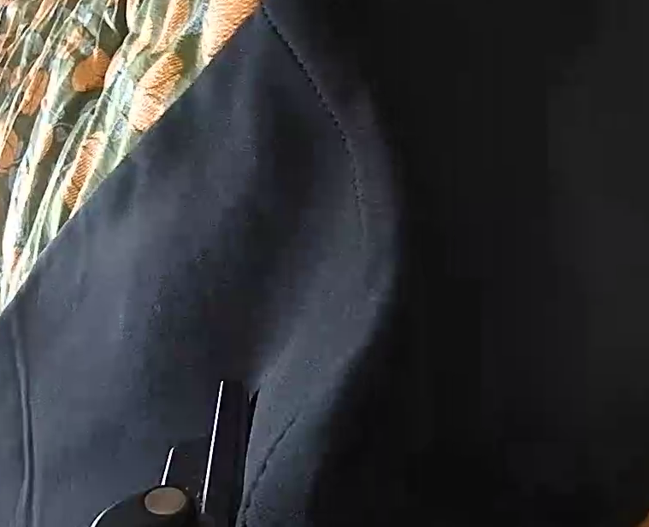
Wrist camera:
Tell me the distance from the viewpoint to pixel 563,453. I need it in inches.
Roughly 3.4 in from the viewpoint.

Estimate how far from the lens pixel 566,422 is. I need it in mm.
Roughly 88 mm from the viewpoint.

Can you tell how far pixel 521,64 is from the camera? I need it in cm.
I'd estimate 10.1 cm.

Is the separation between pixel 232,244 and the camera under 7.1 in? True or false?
True.

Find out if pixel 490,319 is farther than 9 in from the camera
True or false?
False.

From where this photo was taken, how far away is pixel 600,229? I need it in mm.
It's about 90 mm away.

